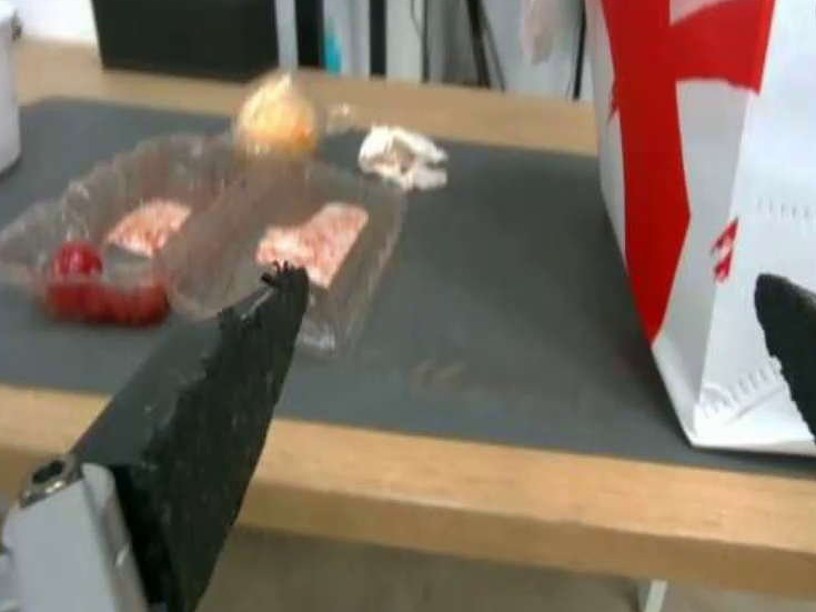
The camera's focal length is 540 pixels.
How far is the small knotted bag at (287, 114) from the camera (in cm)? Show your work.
Physical size ≈ 7.4 cm
Opposite edges: (237, 114), (318, 114)
Size in pixels = 318 - 237 = 81 px
Distance from the camera = focal length * physical size / size in pixels = 540 * 7.4 / 81 = 49.3 cm
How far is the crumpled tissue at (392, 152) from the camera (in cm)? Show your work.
Physical size ≈ 8.6 cm
Opposite edges: (363, 140), (446, 176)
Size in pixels = sqrt((446 - 363)^2 + (176 - 140)^2) = 90 px
Distance from the camera = focal length * physical size / size in pixels = 540 * 8.6 / 90 = 51.6 cm
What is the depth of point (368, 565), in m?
1.16
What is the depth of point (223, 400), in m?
0.09
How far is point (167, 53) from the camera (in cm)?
73.2
